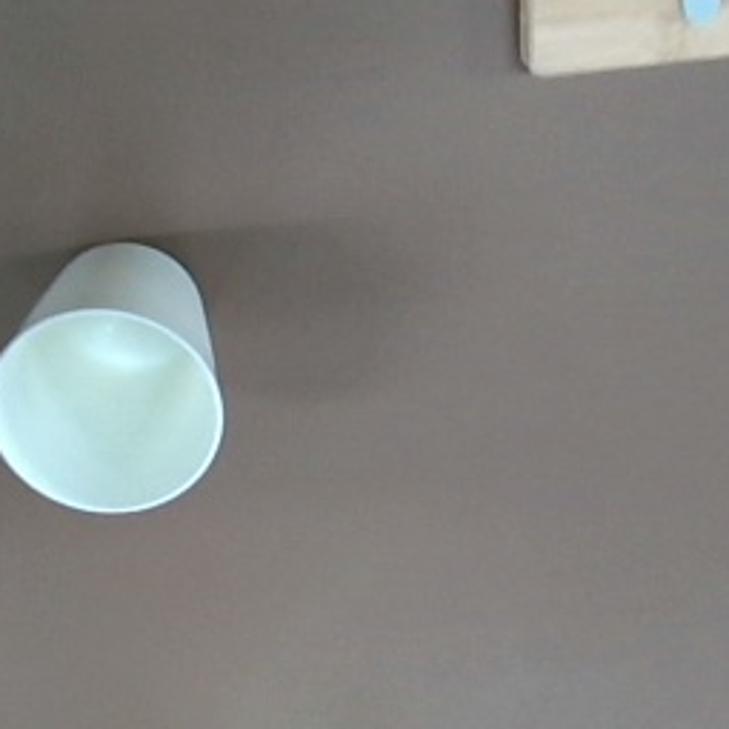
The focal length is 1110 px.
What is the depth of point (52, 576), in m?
0.49
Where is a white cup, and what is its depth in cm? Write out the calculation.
Pixel: (104, 395)
Opposite edges: (74, 260), (125, 509)
Apparent span = √((125 − 74)² + (509 − 260)²) = 254 px
Actual span ≈ 9.0 cm
Depth = focal length × actual span ÷ apparent span = 1110 × 9.0 ÷ 254 = 39.3 cm
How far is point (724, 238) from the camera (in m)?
0.42
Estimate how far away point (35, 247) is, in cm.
40.9
